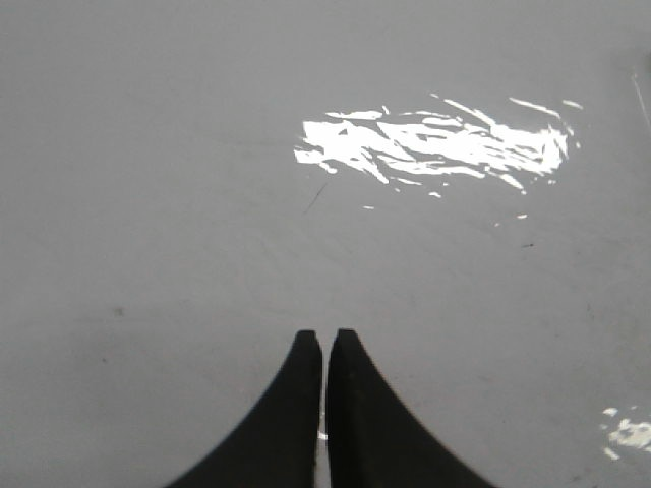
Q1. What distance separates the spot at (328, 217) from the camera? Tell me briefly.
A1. About 203 mm from the camera.

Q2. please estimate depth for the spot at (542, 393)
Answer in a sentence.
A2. It's 185 mm away.

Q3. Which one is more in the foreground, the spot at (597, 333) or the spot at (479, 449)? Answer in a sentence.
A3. The spot at (479, 449) is closer.

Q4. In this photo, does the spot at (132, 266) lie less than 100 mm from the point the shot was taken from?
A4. Nope

